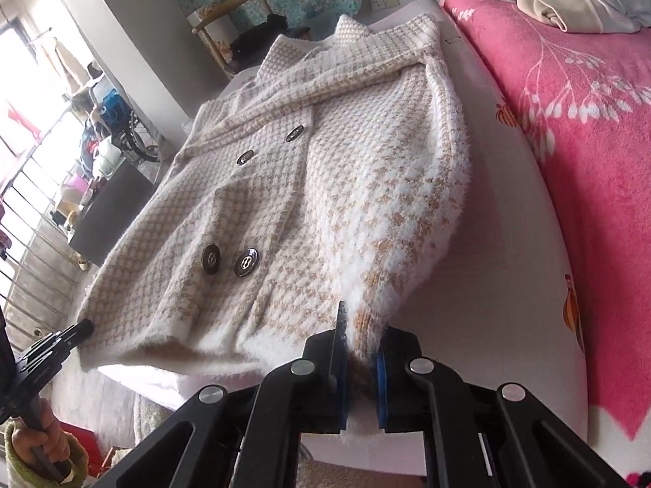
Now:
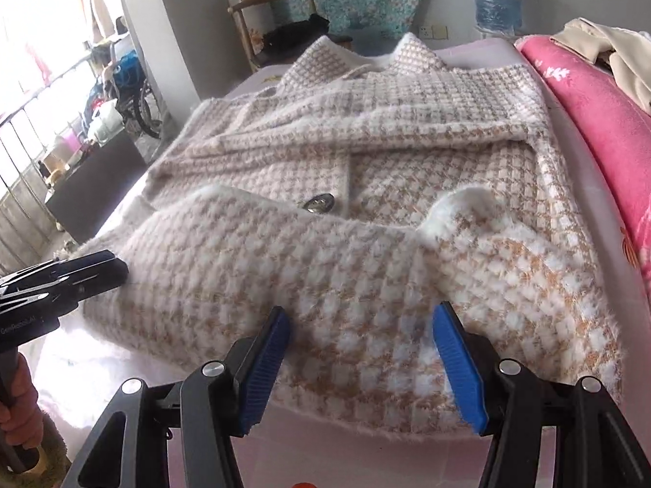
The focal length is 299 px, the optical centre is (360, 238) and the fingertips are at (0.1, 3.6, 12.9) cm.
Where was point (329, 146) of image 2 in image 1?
[297, 103]
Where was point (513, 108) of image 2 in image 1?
[415, 46]
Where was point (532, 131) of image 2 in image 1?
[417, 53]
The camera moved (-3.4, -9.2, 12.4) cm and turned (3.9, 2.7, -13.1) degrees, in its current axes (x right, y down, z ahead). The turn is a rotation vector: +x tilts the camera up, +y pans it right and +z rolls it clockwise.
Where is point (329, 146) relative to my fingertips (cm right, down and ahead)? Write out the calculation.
Same point in image 1: (297, 103)
Lens distortion: too large to triangulate
Estimated depth ≈ 24.4 cm
Right of the camera ≈ -2.6 cm
Down from the camera ≈ -7.8 cm
From the fingertips = (right, down, depth) - fingertips = (-2.6, -7.8, 24.4) - (0.1, 3.6, 12.9) = (-2.7, -11.4, 11.5) cm
Would the fingertips close on that exact spot? no
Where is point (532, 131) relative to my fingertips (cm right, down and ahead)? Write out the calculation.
Same point in image 1: (417, 53)
Lens distortion: too large to triangulate
Estimated depth ≈ 20.1 cm
Right of the camera ≈ 13.9 cm
Down from the camera ≈ -8.6 cm
From the fingertips = (right, down, depth) - fingertips = (13.9, -8.6, 20.1) - (0.1, 3.6, 12.9) = (13.8, -12.2, 7.2) cm
Would the fingertips close on that exact spot? no
